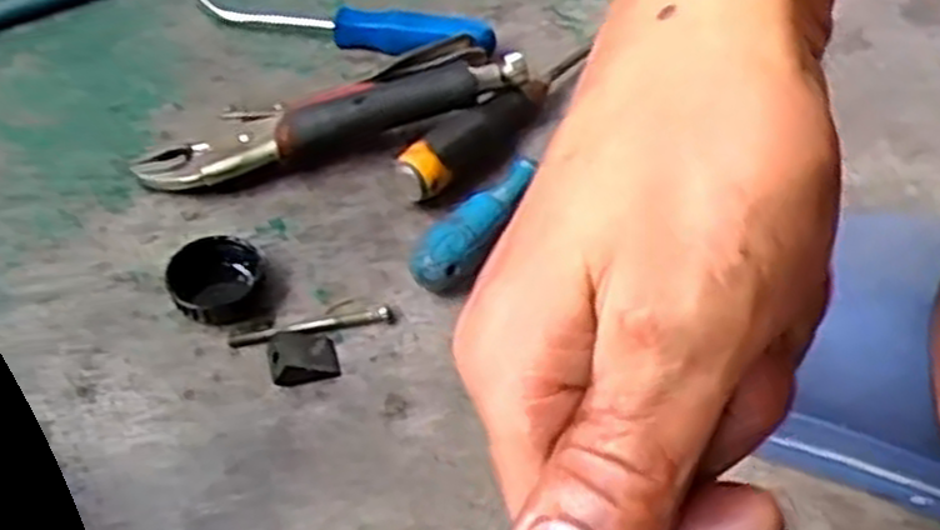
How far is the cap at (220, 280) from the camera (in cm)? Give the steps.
Edge pixels: (164, 276), (264, 276)
Actual size across the line of sight ≈ 4.8 cm
Size in pixels = 264 - 164 = 100 px
Focal length ≈ 980 px
Distance = focal length × actual size / size in pixels = 980 × 4.8 / 100 = 47.0 cm
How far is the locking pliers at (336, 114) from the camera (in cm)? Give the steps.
Edge pixels: (130, 168), (524, 57)
Actual size across the line of sight ≈ 23.0 cm
Size in pixels = √((524 - 130)² + (168 - 57)²) = 409 px
Distance = focal length × actual size / size in pixels = 980 × 23.0 / 409 = 55.1 cm
